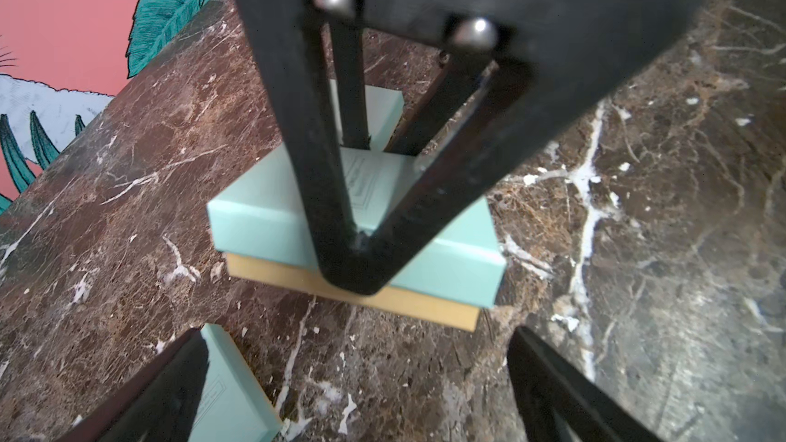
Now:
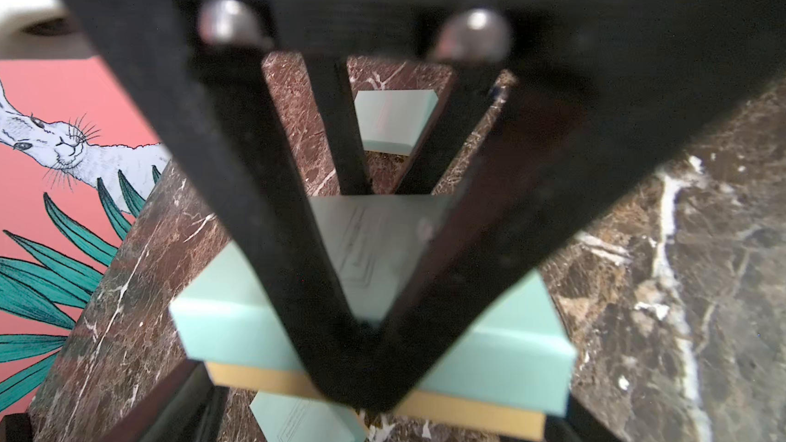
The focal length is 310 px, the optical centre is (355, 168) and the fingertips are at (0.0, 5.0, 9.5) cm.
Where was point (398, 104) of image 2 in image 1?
[373, 96]
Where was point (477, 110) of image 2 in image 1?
[466, 90]
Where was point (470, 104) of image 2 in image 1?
[461, 85]
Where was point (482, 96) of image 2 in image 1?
[471, 81]
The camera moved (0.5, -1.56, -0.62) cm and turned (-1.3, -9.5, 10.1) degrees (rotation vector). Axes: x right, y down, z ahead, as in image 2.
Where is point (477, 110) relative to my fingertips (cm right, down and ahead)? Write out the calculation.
Match in image 1: (466, 90)
Lens distortion: small
Corrected for the turn = (466, 90) rotated by (1.3, 9.5, -10.1) degrees = (511, 52)
Shift in y = 52 − 110 = -58 px
Pixels from centre = 52 − 168 = -116 px
Depth = (focal length × move down − pixels from centre × move ahead) ÷ shift = (310 × (-1.56) − (-116) × (-0.62)) ÷ (-58) = (-483.6 − 71.92) ÷ (-58) = -555.52 ÷ (-58) = 9.6 cm
Right of the camera = (x − centre x) × depth ÷ focal length = (477 − 355) × 9.6 ÷ 310 = 3.8 cm
Down from the camera = (y − centre y) × depth ÷ focal length = (110 − 168) × 9.6 ÷ 310 = -1.8 cm
Offset = (right, down, depth) − fingertips = (3.8, -1.8, 9.6) − (0.0, 5.0, 9.5) = (3.8, -6.8, 0.1) cm
Would closing now pinch that exact spot? no
